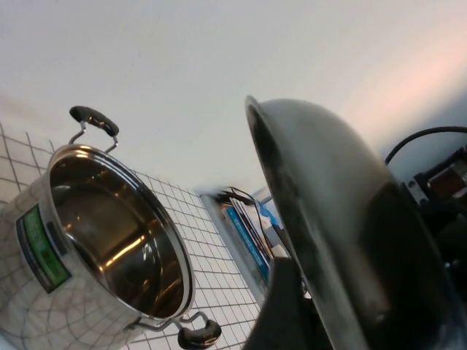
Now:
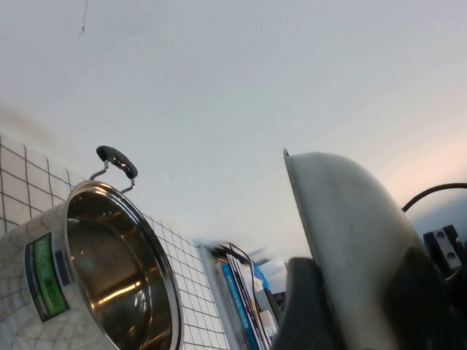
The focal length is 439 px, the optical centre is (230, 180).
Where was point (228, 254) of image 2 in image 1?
[231, 198]
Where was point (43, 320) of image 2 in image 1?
[48, 292]
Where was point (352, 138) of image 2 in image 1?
[337, 57]
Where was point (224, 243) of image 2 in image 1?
[226, 188]
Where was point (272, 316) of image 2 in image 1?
[284, 249]
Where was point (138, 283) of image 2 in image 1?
[142, 237]
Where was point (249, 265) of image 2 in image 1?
[254, 205]
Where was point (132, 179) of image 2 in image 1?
[114, 137]
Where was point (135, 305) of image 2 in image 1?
[144, 259]
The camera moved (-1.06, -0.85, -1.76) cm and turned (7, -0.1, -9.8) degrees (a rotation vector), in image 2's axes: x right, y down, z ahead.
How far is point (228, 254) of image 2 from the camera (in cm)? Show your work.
Same point in image 1: (231, 198)
Lens distortion: small
Corrected for the turn = (231, 198) rotated by (-7, 0.1, 9.8) degrees = (224, 252)
Parallax in x = 224 - 228 = -4 px, too small to triangulate
Depth by eye ≈ 124.8 cm
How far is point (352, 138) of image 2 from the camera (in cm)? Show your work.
Same point in image 1: (337, 57)
Lens distortion: small
Corrected for the turn = (337, 57) rotated by (-7, 0.1, 9.8) degrees = (350, 132)
Parallax in y = 132 - 138 = -6 px, too small to triangulate
Depth by eye ≈ 89.3 cm
